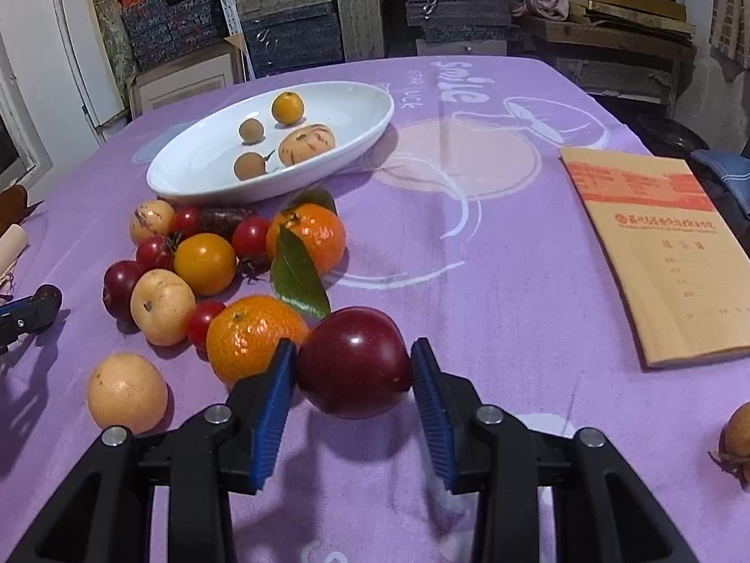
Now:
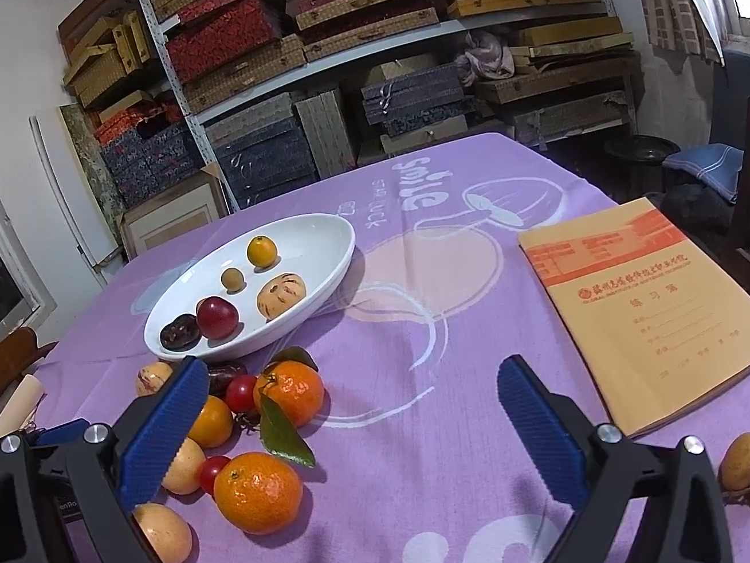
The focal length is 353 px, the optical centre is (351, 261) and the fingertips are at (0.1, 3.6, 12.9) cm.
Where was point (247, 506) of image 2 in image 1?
[246, 356]
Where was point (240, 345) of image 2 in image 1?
[255, 187]
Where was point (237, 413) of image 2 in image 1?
[242, 257]
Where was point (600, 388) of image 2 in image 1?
[630, 306]
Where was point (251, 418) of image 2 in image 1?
[258, 265]
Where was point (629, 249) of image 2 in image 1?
[664, 197]
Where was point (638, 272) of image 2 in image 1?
[671, 220]
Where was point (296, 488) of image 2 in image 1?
[306, 341]
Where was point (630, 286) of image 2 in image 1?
[663, 228]
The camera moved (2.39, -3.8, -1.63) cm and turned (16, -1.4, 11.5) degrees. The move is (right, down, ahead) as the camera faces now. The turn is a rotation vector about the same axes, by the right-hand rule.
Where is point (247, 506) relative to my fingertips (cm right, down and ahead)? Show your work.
In image 1: (246, 356)
Lens distortion: too large to triangulate
Estimated depth ≈ 13.6 cm
Right of the camera ≈ -5.1 cm
Down from the camera ≈ 12.0 cm
From the fingertips = (right, down, depth) - fingertips = (-5.1, 12.0, 13.6) - (0.1, 3.6, 12.9) = (-5.2, 8.4, 0.7) cm
Between the fingers? no
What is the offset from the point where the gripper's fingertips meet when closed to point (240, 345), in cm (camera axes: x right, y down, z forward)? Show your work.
In image 1: (255, 187)
Lens distortion: too large to triangulate
Estimated depth ≈ 25.7 cm
Right of the camera ≈ -8.6 cm
Down from the camera ≈ 6.5 cm
From the fingertips = (right, down, depth) - fingertips = (-8.6, 6.5, 25.7) - (0.1, 3.6, 12.9) = (-8.7, 2.9, 12.8) cm
Between the fingers? no
